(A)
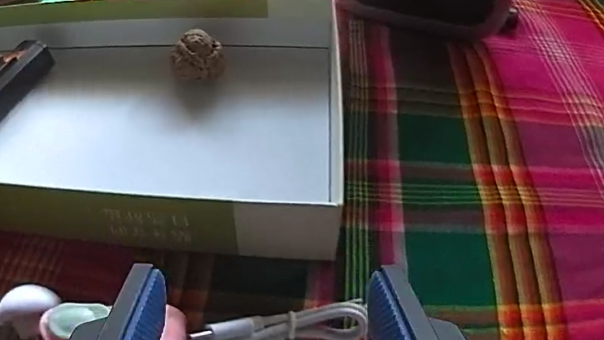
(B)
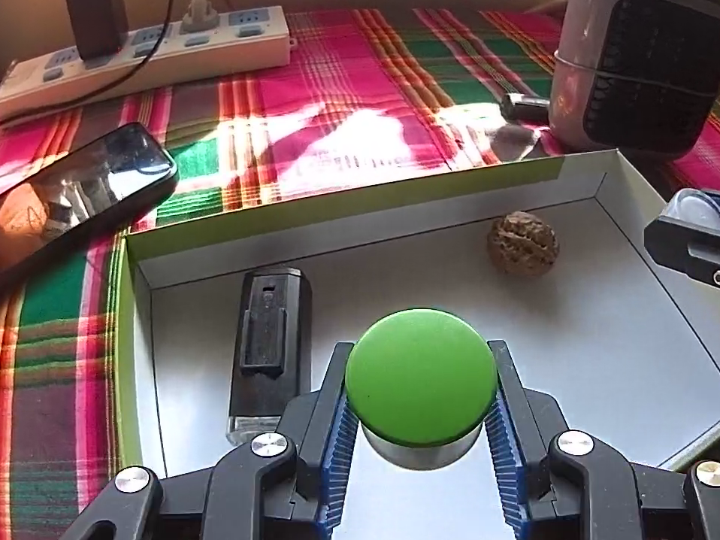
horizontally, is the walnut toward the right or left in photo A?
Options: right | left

left

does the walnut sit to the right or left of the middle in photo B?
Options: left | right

right

